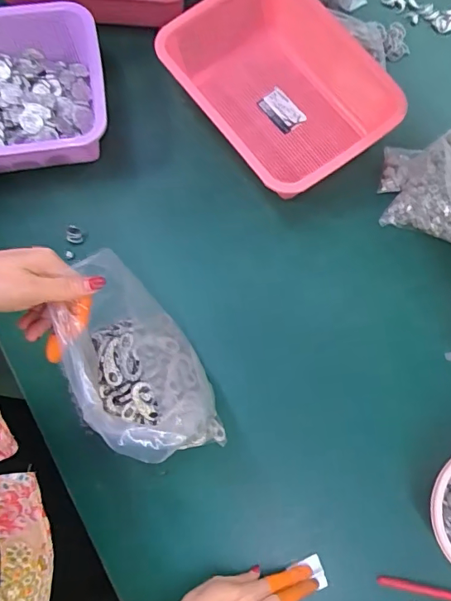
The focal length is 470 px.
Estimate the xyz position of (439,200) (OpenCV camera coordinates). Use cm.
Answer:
(29.1, -13.0, 62.0)

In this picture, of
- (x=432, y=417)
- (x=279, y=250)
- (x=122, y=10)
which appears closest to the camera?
(x=432, y=417)

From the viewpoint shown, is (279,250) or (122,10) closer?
(279,250)

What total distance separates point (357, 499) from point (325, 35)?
662 mm

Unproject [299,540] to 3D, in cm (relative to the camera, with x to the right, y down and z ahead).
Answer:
(9.8, 31.4, 57.0)

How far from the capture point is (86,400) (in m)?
0.40

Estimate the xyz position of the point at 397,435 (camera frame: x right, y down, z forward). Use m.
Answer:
(0.236, 0.187, 0.601)

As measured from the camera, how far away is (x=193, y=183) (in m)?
0.72

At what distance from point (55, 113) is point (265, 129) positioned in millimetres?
295

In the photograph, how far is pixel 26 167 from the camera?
710mm

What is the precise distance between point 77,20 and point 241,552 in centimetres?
75.2

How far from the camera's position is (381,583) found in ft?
1.69

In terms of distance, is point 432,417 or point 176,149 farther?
point 176,149

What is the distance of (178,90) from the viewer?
0.75m

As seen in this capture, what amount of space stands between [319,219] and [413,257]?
14.5 centimetres

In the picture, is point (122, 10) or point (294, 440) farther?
point (122, 10)

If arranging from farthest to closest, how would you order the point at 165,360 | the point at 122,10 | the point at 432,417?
the point at 122,10 → the point at 432,417 → the point at 165,360

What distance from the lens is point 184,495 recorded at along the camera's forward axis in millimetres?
610

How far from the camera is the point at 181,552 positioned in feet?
1.89

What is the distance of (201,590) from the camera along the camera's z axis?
0.48 m

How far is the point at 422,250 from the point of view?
0.65 metres

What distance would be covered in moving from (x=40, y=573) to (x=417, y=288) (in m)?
0.55

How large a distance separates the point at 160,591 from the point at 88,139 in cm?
57.6
